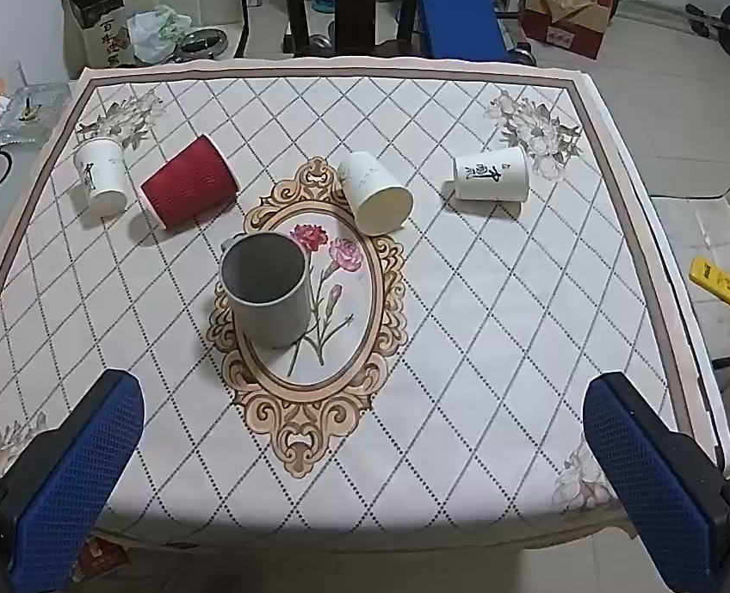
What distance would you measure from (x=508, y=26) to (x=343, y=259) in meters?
2.036

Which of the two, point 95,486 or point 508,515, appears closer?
point 95,486

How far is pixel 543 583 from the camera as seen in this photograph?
101.1 centimetres

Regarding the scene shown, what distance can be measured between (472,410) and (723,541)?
467mm

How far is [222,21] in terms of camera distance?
1402 millimetres

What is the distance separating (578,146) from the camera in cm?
72.7

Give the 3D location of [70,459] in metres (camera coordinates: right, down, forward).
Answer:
(-0.056, 0.033, 0.088)

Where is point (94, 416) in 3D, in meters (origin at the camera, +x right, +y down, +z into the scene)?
(-0.056, 0.027, 0.099)

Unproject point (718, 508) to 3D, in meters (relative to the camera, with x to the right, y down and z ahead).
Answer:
(0.060, 0.039, 0.071)

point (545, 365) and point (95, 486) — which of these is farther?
point (545, 365)

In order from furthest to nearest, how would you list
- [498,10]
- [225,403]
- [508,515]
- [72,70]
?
[498,10] → [72,70] → [225,403] → [508,515]

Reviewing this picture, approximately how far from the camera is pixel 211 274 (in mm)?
603

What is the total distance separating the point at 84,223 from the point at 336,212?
0.341m

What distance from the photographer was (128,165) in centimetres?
68.9

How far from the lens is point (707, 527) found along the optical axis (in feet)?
0.227

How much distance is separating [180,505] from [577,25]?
7.599 feet

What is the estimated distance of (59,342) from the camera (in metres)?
0.547

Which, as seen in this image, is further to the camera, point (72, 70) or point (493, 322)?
point (72, 70)

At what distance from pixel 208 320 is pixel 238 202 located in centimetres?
17.1

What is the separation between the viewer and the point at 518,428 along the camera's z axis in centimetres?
51.4

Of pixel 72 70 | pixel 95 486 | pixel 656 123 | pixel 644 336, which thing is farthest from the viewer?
pixel 656 123

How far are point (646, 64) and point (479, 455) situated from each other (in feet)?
7.719

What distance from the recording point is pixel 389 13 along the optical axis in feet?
6.662
